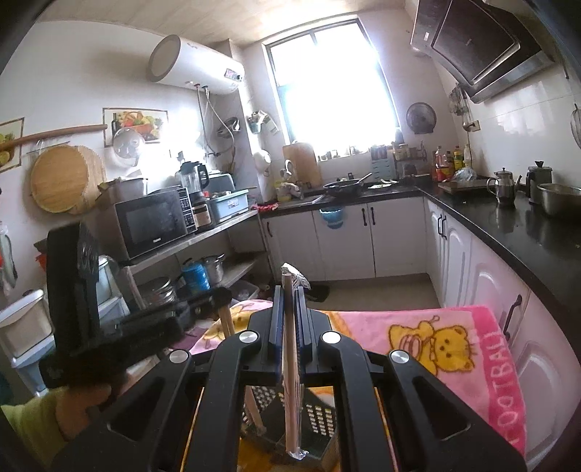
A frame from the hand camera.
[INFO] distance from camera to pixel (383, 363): 6.8 cm
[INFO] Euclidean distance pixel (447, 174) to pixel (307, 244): 124.4 cm
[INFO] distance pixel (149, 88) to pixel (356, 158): 188.8 cm
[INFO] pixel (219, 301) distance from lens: 18.4 cm
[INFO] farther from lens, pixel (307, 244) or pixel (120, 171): Pixel (307, 244)
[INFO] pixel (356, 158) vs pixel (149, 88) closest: Pixel (149, 88)
